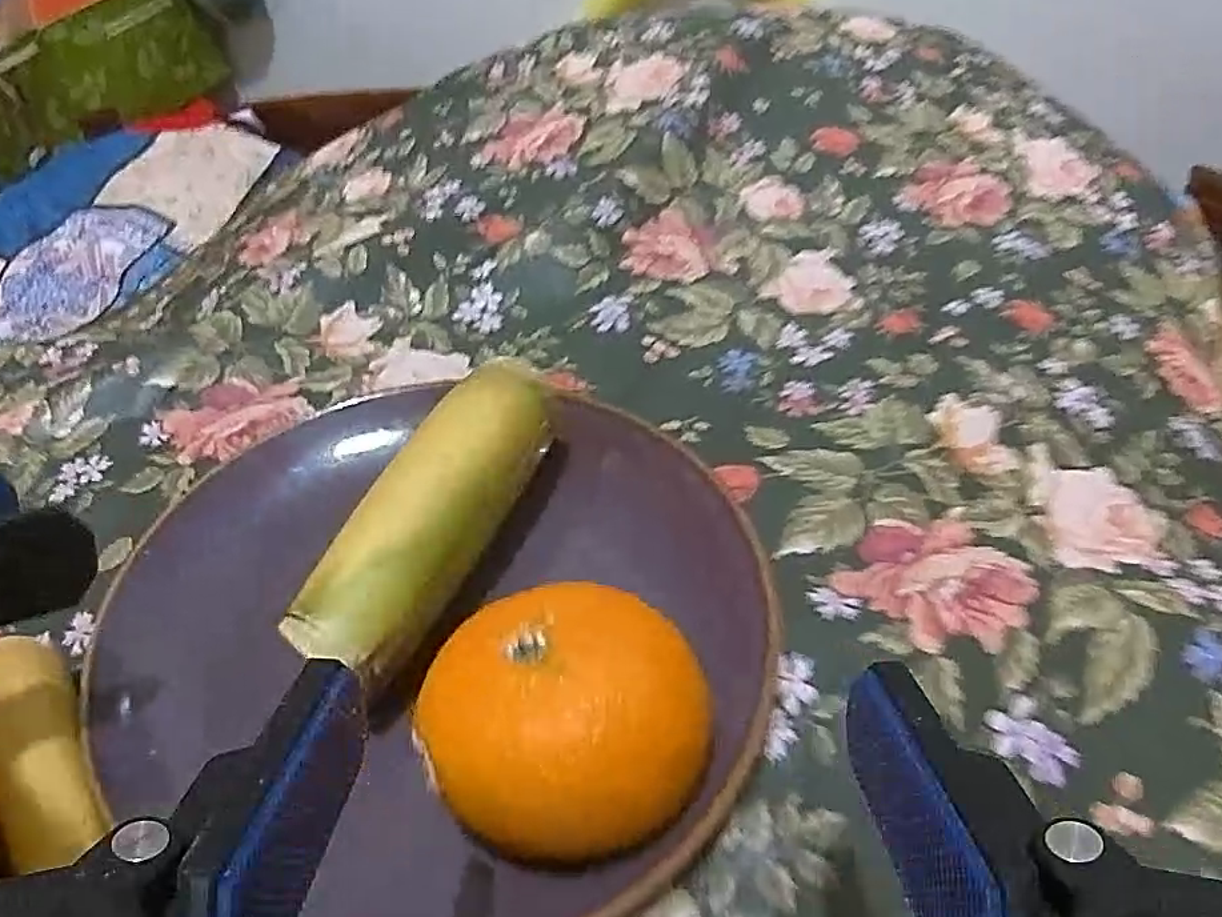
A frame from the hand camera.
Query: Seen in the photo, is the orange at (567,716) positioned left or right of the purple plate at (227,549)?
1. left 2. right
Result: 2. right
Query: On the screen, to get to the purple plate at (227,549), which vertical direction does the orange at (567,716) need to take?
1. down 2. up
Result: 2. up
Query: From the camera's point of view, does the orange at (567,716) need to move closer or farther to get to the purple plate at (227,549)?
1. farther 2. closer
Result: 1. farther
